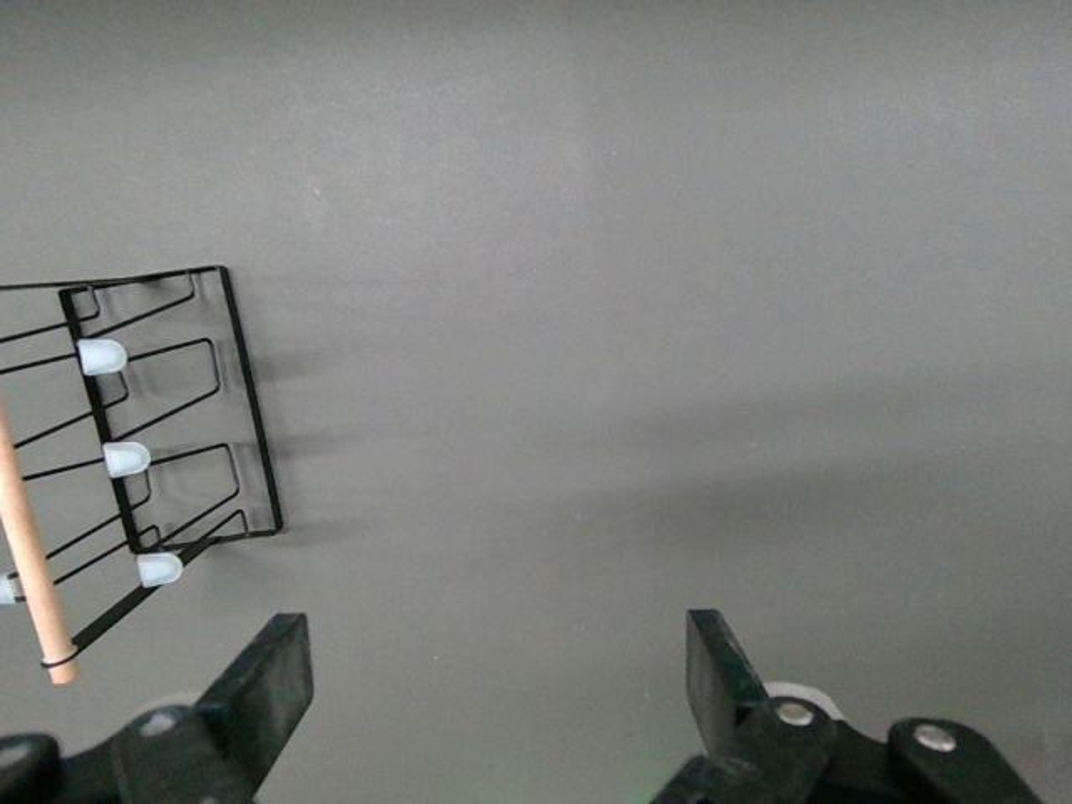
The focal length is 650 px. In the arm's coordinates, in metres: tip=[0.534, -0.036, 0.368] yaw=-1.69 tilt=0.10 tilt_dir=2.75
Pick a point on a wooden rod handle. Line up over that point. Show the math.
Wooden rod handle: at (17, 515)
Where the gripper would land: (540, 404)
Offset right in the image ≈ -0.298 m
Offset up in the image ≈ -0.031 m
Image right, in the arm's axes = (cos(yaw), sin(yaw)) = (cos(-1.69), sin(-1.69)) = (-0.119, -0.993)
Image up, in the arm's axes = (-sin(yaw), cos(yaw)) = (0.993, -0.119)
Move = offset right × image right + offset up × image up = -0.298 × (-0.119, -0.993) + (-0.031) × (0.993, -0.119) = (0.005, 0.300) m
New position = tip + move = (0.534, -0.036) + (0.005, 0.300) = (0.539, 0.264) m
Distance to move = √(0.005² + 0.300²) = 0.300 m
Lined up before moving (within 0.02 m)? 0.300 ≥ 0.02, so no
